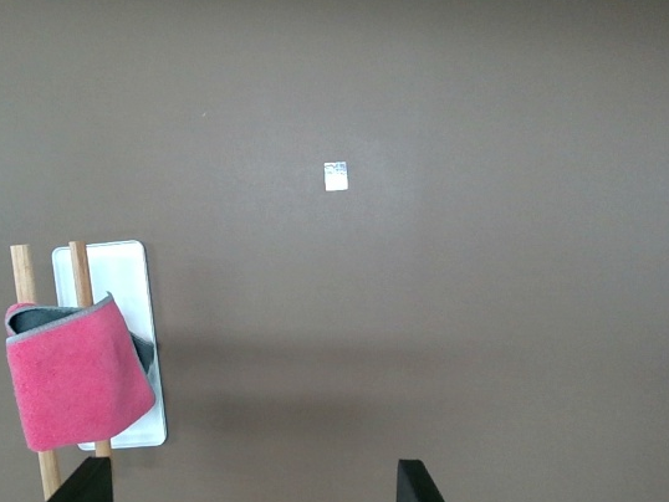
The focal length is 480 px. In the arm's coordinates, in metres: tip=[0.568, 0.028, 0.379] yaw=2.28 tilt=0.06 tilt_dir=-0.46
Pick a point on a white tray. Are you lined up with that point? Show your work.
White tray: at (118, 267)
Where the gripper would land: (296, 304)
Error right in the image ≈ -0.200 m
Error up in the image ≈ 0.044 m
Image right, in the arm's axes = (cos(yaw), sin(yaw)) = (cos(2.28), sin(2.28)) = (-0.651, 0.759)
Image up, in the arm's axes = (-sin(yaw), cos(yaw)) = (-0.759, -0.651)
Move = error right × image right + error up × image up = -0.200 × (-0.651, 0.759) + 0.044 × (-0.759, -0.651) = (0.097, -0.180) m
Target = tip + move = (0.568, 0.028) + (0.097, -0.180) = (0.665, -0.152) m
Distance to move = √(0.097² + (-0.180)²) = 0.204 m
Lined up (within 0.02 m)? 0.204 ≥ 0.02, so no
